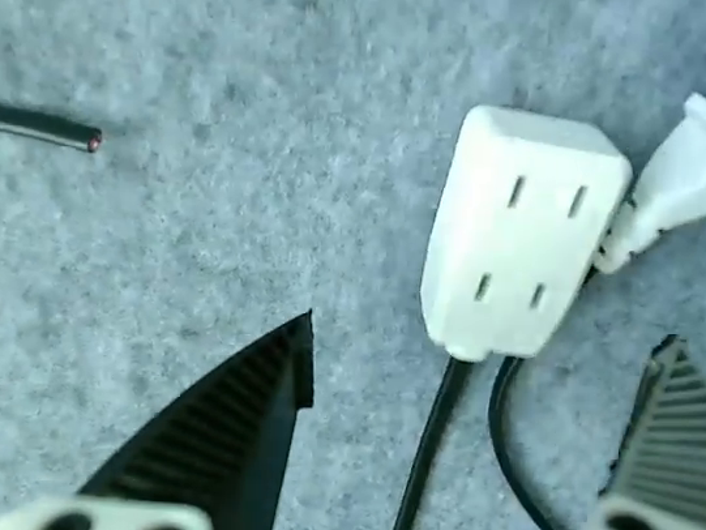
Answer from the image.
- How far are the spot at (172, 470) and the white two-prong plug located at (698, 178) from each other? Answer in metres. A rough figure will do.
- 0.11 m
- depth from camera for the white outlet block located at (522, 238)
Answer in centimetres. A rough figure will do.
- 11 cm
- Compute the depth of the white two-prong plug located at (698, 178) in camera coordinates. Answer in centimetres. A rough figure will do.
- 12 cm
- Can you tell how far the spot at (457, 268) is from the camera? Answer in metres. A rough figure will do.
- 0.12 m
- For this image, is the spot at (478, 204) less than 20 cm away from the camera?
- yes
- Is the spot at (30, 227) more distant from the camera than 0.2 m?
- no
